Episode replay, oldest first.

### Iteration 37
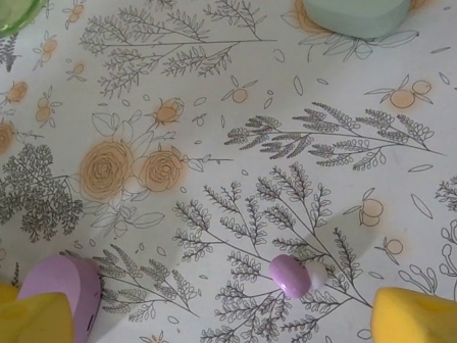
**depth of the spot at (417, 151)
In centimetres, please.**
around 19.8 centimeters


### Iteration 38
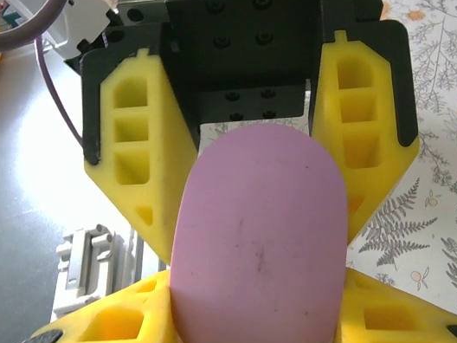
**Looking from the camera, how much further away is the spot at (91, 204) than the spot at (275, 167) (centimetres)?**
around 36.7 centimeters

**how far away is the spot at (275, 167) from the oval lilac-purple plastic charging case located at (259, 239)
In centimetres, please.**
around 1.7 centimeters


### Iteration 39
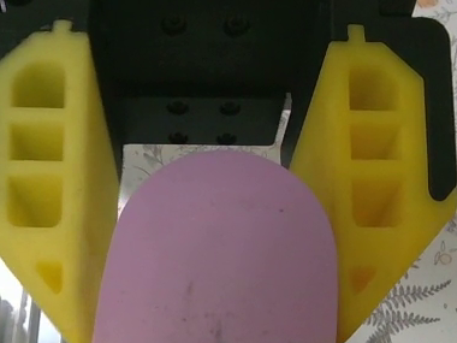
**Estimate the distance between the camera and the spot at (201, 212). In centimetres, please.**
around 8.0 centimeters

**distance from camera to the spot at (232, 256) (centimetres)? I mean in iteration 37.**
around 21.1 centimeters

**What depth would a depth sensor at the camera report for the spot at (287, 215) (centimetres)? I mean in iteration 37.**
around 20.9 centimeters

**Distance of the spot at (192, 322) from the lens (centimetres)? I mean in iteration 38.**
around 7.3 centimeters

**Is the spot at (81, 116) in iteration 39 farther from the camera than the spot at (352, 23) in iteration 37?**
no

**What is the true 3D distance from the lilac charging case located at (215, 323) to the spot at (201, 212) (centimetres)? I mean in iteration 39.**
around 1.9 centimeters

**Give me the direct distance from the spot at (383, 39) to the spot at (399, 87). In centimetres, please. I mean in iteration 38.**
around 1.6 centimeters

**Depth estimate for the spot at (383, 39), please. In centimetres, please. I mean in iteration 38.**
around 9.6 centimeters

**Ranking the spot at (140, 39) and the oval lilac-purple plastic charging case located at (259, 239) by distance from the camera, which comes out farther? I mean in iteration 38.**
the spot at (140, 39)

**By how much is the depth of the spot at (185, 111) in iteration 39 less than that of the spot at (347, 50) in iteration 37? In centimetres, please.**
8.9 centimeters

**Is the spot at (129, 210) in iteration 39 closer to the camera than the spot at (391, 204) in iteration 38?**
yes

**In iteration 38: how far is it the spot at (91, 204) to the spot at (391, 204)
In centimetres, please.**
around 35.9 centimeters

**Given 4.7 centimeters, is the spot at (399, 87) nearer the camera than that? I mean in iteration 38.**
no

